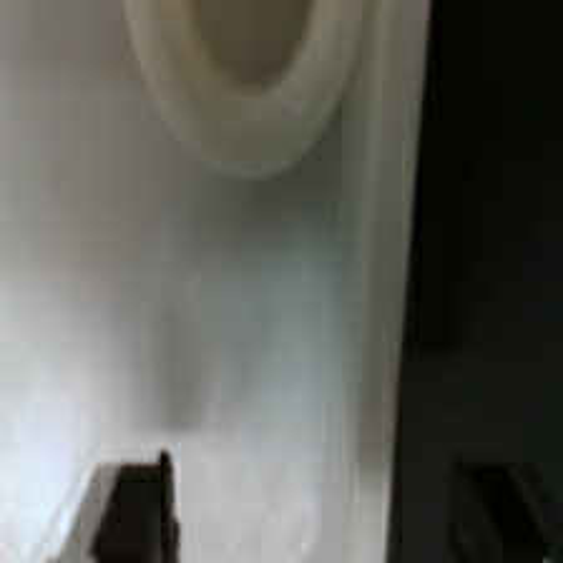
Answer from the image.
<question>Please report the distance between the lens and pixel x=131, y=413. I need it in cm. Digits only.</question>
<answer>11.6</answer>
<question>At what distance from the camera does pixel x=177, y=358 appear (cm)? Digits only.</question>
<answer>11.3</answer>
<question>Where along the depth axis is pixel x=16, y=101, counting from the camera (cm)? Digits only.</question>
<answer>10.0</answer>
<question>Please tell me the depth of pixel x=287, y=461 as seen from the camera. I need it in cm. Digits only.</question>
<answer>12.1</answer>
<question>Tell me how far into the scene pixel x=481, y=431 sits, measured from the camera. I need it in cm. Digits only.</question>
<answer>12.7</answer>
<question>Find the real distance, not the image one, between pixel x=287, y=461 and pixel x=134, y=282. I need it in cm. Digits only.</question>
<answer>5.3</answer>
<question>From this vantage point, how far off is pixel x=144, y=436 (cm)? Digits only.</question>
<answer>11.7</answer>
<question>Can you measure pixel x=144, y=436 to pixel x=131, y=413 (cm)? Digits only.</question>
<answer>0.5</answer>
